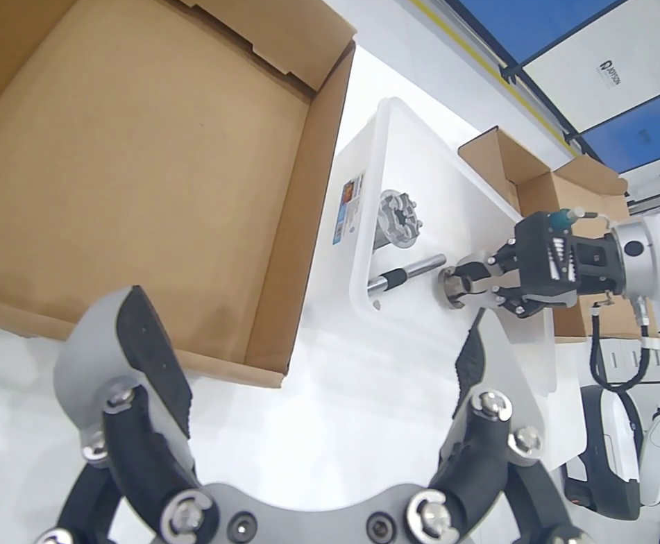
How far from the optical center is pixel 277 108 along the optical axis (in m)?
0.349

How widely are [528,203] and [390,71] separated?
1.172ft

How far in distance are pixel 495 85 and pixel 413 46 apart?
95.8cm

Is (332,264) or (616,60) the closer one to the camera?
(332,264)

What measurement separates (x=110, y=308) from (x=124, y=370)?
0.019 metres

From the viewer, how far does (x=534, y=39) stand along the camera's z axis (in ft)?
8.220

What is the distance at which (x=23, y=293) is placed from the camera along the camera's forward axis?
18.1 centimetres

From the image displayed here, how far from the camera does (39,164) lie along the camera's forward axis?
0.671 ft

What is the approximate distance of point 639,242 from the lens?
0.299 metres

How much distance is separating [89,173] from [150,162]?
46mm

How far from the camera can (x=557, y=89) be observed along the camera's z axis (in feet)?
9.678

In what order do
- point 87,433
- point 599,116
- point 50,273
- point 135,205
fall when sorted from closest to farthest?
point 87,433, point 50,273, point 135,205, point 599,116

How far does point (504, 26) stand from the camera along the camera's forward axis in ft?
7.914

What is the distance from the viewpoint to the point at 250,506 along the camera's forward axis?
0.058 m

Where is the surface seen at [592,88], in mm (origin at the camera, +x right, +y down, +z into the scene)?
(2201, -1542, 2933)

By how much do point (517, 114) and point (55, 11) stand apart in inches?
119.33

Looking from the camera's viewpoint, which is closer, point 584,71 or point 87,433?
point 87,433

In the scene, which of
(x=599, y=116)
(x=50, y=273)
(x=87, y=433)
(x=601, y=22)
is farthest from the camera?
(x=599, y=116)

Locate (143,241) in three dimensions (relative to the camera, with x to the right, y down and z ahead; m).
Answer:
(-0.138, -0.023, 0.234)

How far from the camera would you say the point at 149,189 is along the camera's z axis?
24.7cm

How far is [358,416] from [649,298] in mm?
285

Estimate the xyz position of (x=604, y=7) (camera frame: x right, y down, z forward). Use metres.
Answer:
(1.853, -1.785, 2.289)

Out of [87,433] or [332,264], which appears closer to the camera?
[87,433]
